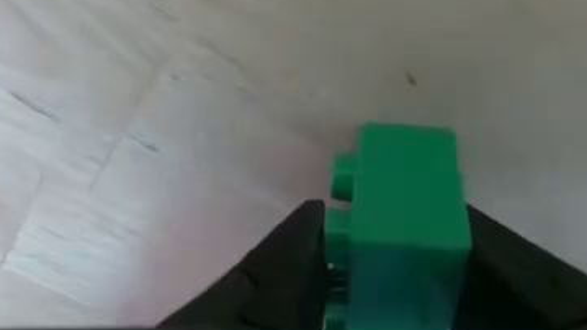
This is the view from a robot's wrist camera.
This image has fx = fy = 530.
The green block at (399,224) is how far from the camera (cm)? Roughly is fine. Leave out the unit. 9
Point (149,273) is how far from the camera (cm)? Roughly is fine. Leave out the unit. 15
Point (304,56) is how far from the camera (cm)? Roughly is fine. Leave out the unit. 10
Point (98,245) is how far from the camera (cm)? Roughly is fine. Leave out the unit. 15
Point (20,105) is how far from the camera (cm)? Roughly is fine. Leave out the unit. 12
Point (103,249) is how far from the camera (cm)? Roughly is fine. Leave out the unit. 15
